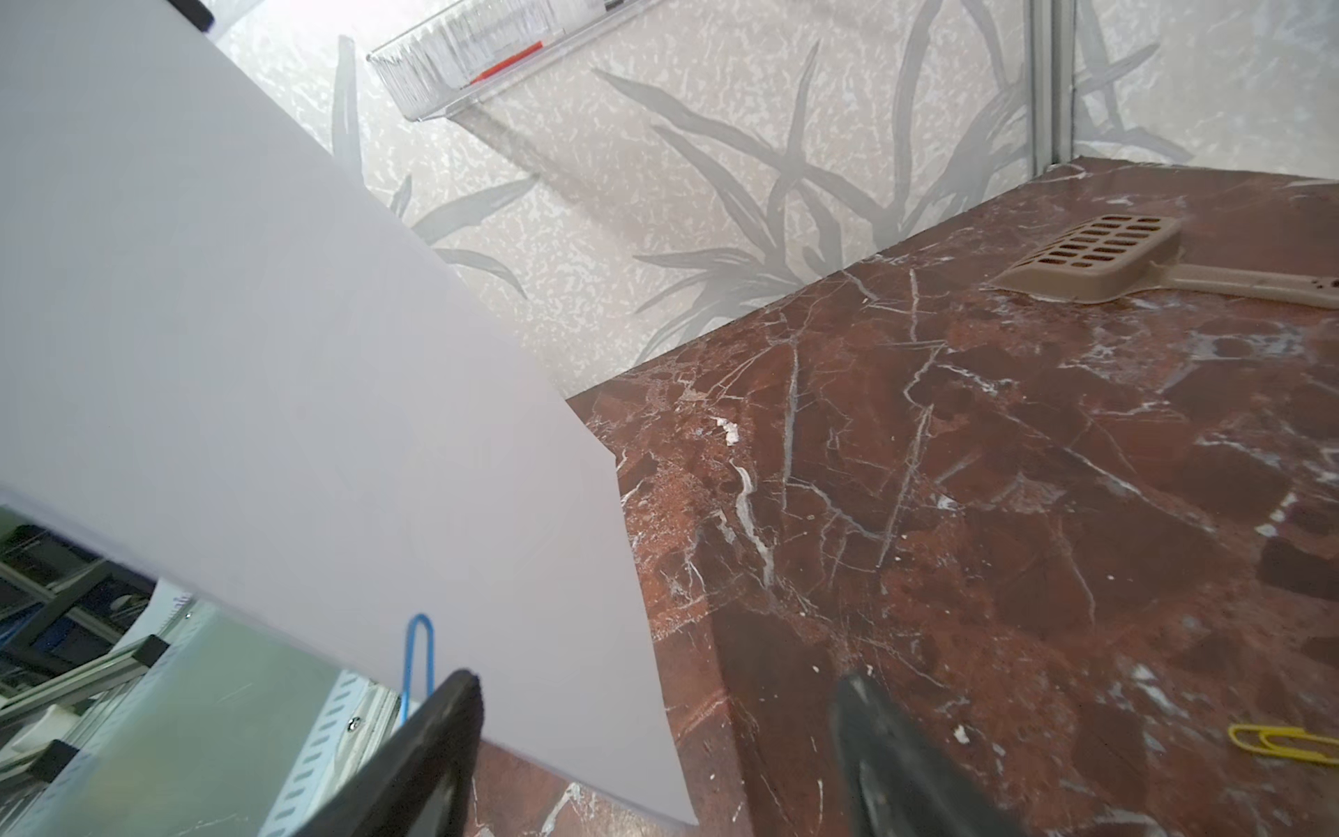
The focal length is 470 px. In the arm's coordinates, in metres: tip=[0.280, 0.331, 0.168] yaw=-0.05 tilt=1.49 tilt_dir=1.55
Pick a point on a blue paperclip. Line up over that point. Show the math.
Blue paperclip: at (417, 656)
Spot straight below the gripper: below the picture
Gap right in the picture: about -0.049 m
Gap up in the picture: about 0.009 m
Picture right, in the arm's axes = (cos(yaw), sin(yaw)) = (cos(-0.05), sin(-0.05)) = (0.999, -0.050)
Picture up, in the arm's axes = (-sin(yaw), cos(yaw)) = (0.050, 0.999)
Move = gap right * picture right + gap up * picture up = -0.049 * (0.999, -0.050) + 0.009 * (0.050, 0.999) = (-0.049, 0.011) m
New position = tip + move = (0.280, 0.331) + (-0.049, 0.011) = (0.231, 0.342) m
Distance to move = sqrt((-0.049)^2 + 0.011^2) = 0.050 m
Lined up before moving (within 0.02 m)? 0.050 >= 0.02, so no
